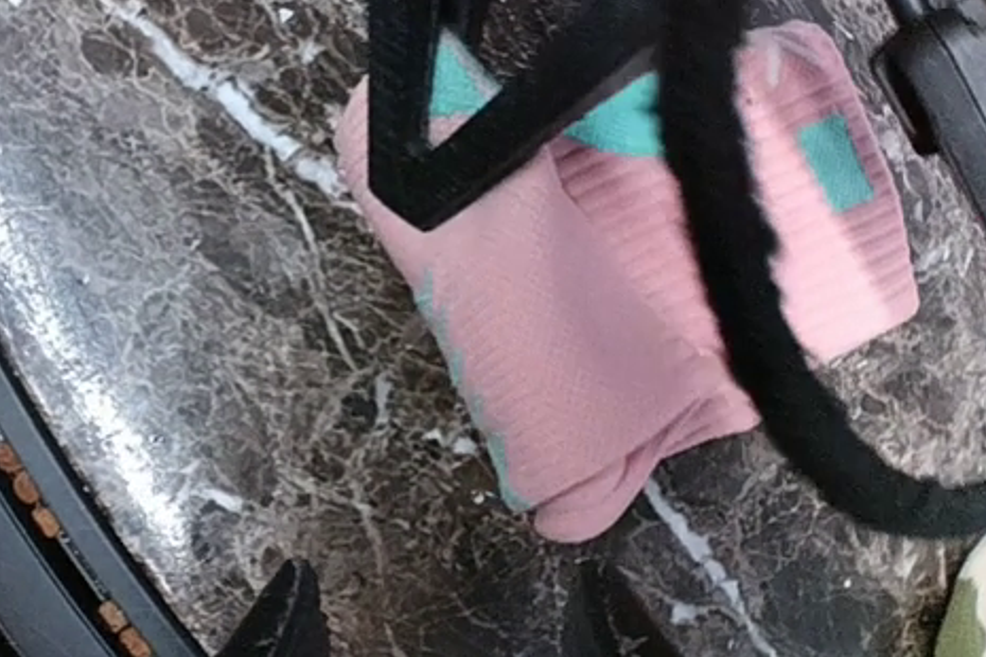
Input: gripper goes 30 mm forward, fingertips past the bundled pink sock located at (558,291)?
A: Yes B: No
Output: B
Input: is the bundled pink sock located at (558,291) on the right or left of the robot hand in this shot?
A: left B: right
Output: B
